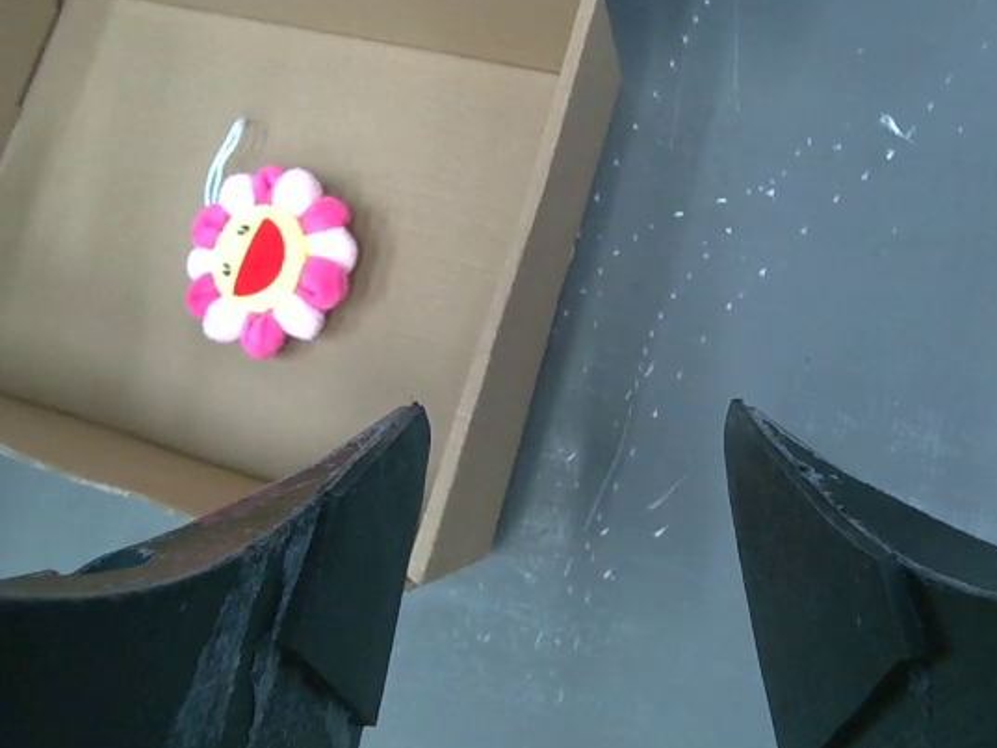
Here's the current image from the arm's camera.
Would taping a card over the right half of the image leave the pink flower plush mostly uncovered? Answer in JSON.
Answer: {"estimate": "yes"}
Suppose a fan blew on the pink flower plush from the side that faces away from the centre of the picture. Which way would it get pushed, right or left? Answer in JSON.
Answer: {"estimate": "right"}
